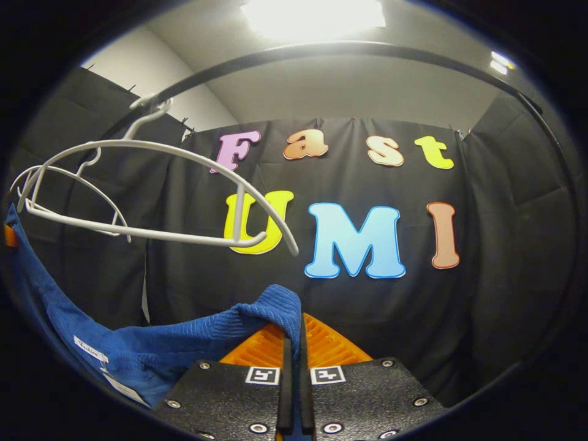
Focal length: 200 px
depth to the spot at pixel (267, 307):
5 inches
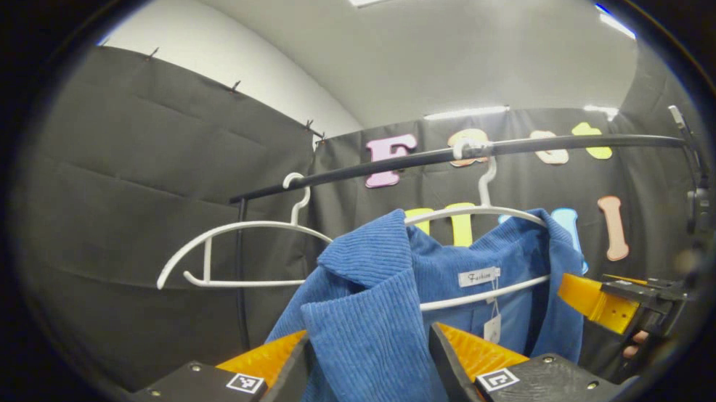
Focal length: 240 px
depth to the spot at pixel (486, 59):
67 inches
